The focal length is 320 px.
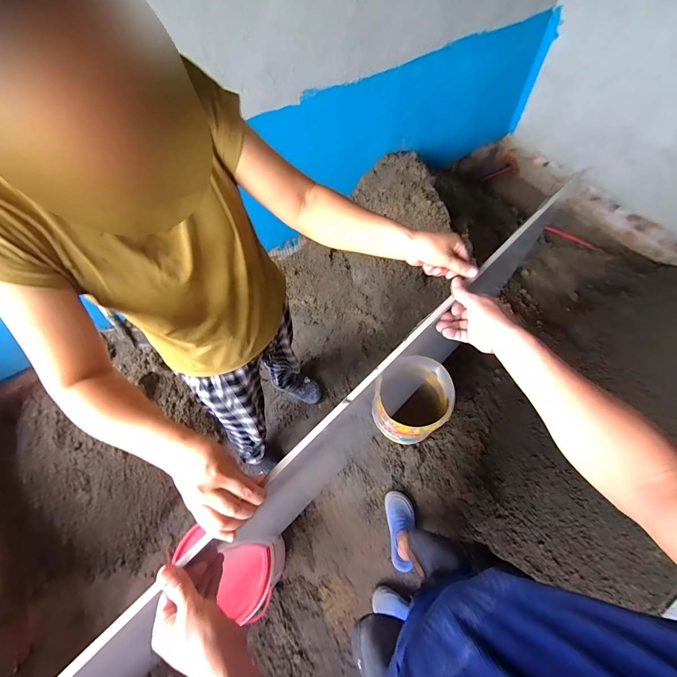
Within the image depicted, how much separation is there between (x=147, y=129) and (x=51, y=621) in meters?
1.761

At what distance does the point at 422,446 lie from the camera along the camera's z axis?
4.729 ft

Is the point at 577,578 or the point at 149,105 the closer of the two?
the point at 149,105

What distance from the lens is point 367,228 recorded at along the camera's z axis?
0.573 m

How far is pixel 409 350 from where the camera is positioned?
1.420 meters

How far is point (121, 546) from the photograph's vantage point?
1.299 meters

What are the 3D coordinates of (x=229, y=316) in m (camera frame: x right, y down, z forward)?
(-0.221, -0.046, 0.660)

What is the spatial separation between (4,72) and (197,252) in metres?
0.282

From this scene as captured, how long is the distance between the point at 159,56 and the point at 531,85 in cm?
218.8

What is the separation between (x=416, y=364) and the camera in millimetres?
1403

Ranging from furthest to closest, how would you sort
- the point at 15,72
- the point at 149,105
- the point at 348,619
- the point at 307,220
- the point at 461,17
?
the point at 461,17 > the point at 348,619 > the point at 307,220 > the point at 149,105 > the point at 15,72

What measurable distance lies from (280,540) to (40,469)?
3.214 feet

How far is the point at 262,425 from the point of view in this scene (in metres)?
1.060

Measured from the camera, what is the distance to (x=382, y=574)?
1.247 m

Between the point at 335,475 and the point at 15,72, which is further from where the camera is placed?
the point at 335,475

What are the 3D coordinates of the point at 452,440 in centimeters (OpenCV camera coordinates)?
(49.4, 44.3, 140.3)

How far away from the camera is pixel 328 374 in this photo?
1686 millimetres

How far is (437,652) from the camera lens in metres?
0.344

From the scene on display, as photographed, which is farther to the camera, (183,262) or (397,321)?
(397,321)

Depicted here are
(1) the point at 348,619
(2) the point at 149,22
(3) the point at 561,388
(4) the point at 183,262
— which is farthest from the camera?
(1) the point at 348,619

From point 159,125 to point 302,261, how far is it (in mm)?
1547

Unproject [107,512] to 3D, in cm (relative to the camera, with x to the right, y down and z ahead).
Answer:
(-89.1, 67.3, 125.1)

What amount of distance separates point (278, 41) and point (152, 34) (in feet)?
3.682
